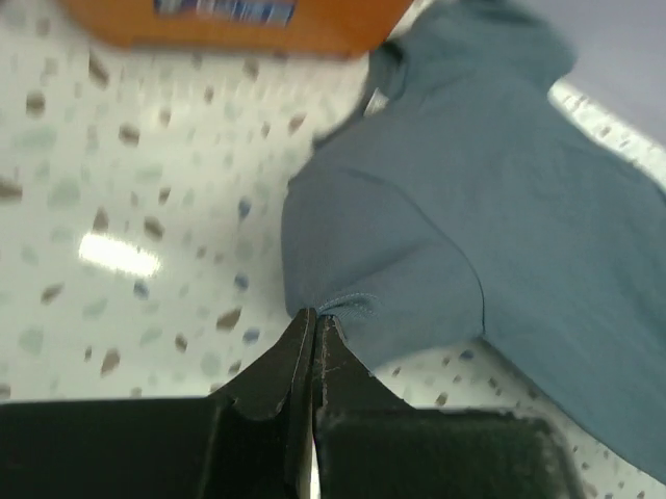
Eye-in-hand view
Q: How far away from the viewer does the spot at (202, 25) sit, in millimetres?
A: 368 mm
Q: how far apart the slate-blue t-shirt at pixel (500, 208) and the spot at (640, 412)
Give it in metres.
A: 0.239 m
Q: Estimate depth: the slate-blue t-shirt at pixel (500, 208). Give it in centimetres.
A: 41.9 cm
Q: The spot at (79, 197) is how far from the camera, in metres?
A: 0.347 m
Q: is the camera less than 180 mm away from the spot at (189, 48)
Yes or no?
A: No
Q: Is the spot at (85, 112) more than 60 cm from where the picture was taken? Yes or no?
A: No
